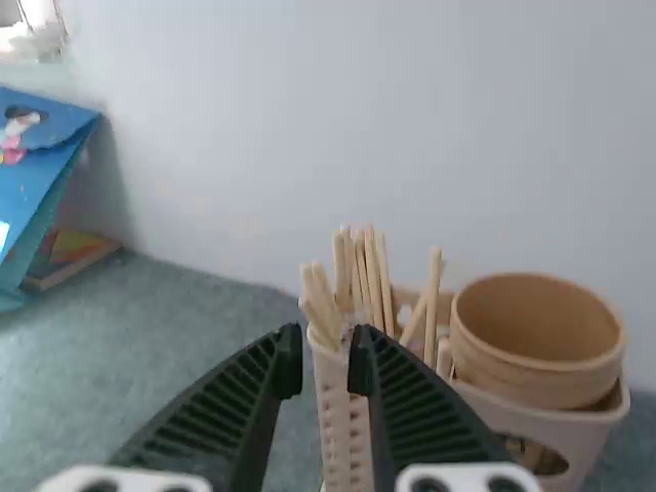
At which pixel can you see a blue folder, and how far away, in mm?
(36, 196), 486 mm

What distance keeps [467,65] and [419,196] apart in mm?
114

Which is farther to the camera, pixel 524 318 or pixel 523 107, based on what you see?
pixel 523 107

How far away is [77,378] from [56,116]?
0.29 meters

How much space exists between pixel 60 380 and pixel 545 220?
0.43 metres

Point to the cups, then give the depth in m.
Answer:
(538, 328), 0.243 m

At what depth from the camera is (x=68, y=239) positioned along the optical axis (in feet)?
1.98

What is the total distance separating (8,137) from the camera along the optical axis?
1.663 feet

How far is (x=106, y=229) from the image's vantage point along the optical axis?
24.03 inches

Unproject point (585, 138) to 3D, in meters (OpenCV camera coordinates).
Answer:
(0.177, -0.077, 0.332)

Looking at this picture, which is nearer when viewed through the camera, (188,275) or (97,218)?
(188,275)

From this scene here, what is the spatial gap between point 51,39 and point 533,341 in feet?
1.79

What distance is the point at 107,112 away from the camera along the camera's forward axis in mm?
509

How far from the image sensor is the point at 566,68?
0.32 m

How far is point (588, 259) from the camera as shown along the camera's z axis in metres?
0.37

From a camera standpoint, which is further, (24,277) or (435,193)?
(24,277)

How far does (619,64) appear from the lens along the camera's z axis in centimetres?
30.2

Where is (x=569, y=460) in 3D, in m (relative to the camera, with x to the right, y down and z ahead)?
(0.103, 0.095, 0.206)

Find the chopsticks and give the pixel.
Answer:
(359, 278)

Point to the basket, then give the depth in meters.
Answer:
[574,432], 0.194 meters

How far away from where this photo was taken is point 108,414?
374 millimetres
